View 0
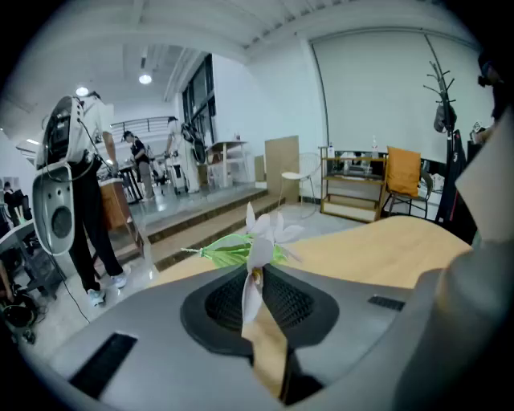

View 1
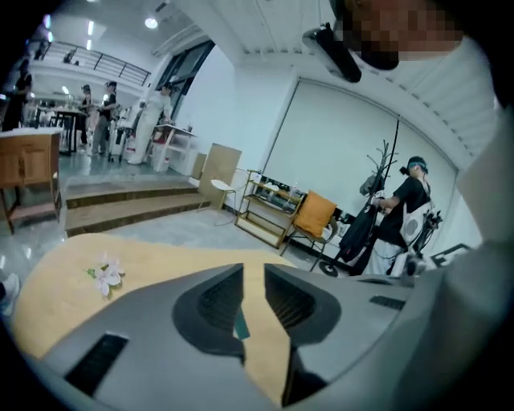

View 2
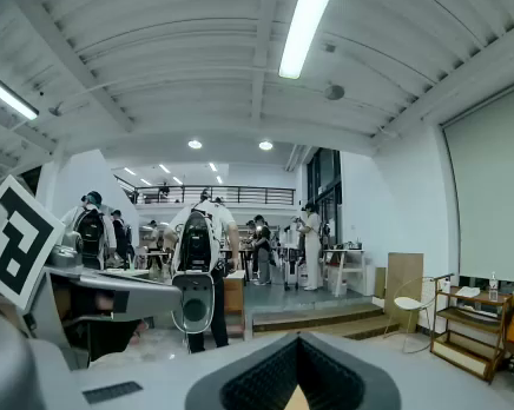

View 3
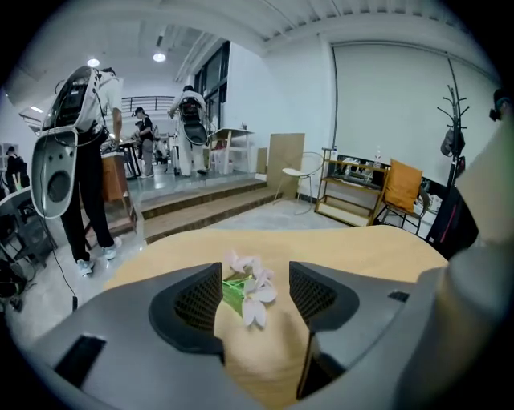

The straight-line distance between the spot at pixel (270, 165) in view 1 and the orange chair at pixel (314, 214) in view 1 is 0.99 meters.
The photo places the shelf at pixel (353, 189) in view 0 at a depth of 1.30 meters.
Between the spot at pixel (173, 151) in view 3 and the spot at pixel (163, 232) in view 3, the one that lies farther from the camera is the spot at pixel (173, 151) in view 3.
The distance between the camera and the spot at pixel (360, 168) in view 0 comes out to 1.32 meters.
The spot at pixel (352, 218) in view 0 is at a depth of 1.14 meters.
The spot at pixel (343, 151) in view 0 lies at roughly 1.37 meters from the camera.
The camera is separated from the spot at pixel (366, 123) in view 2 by 2.27 meters.
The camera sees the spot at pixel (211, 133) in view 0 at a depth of 3.36 meters.
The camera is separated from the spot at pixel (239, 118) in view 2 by 2.50 meters.
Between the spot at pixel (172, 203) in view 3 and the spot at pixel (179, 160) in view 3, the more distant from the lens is the spot at pixel (179, 160) in view 3.
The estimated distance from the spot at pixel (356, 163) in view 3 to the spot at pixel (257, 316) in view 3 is 1.42 meters.
